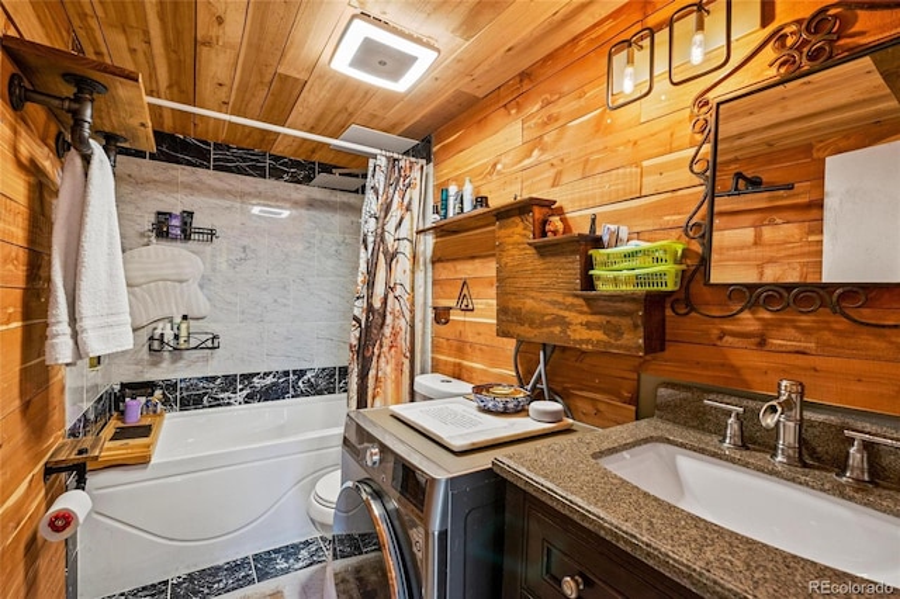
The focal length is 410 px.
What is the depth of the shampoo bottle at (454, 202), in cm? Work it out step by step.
Endpoints: (454, 182), (453, 216)
Physical span: about 18.1 cm
Span in the image = sqrt((454 - 453)^2 + (216 - 182)^2) = 34 px
Distance = focal length * physical span / span in the image = 410 * 18.1 / 34 = 218.3 cm
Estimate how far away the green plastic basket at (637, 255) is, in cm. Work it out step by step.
Endpoints: (590, 259), (685, 248)
Physical span: about 27.5 cm
Span in the image = sqrt((685 - 590)^2 + (259 - 248)^2) = 96 px
Distance = focal length * physical span / span in the image = 410 * 27.5 / 96 = 117.4 cm
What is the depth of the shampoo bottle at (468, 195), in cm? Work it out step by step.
Endpoints: (468, 177), (468, 212)
Physical span: about 17.5 cm
Span in the image = 212 - 177 = 35 px
Distance = focal length * physical span / span in the image = 410 * 17.5 / 35 = 205.0 cm
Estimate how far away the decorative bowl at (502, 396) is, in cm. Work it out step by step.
Endpoints: (472, 397), (531, 400)
Physical span: about 21.0 cm
Span in the image = sqrt((531 - 472)^2 + (400 - 397)^2) = 59 px
Distance = focal length * physical span / span in the image = 410 * 21.0 / 59 = 145.9 cm
